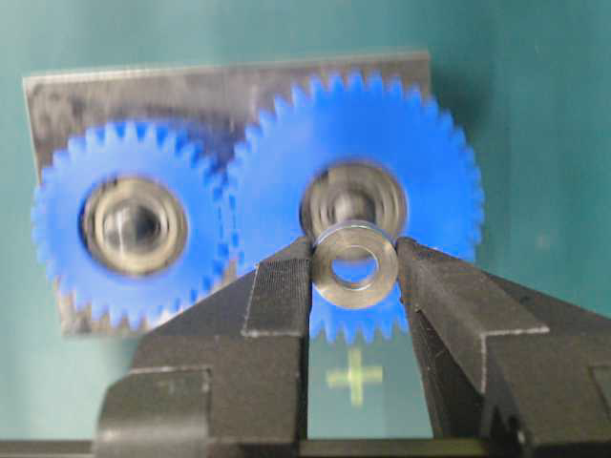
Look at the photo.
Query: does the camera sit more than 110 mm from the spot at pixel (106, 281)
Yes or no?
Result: Yes.
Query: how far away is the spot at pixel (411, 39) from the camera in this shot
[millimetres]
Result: It's roughly 252 mm from the lens.
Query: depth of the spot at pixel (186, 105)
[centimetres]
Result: Maybe 23.2 cm.
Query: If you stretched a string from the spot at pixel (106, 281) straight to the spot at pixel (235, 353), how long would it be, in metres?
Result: I'd say 0.126 m.
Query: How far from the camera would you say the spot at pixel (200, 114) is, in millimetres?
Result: 232 mm, roughly.
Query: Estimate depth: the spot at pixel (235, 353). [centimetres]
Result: It's 8.9 cm away.
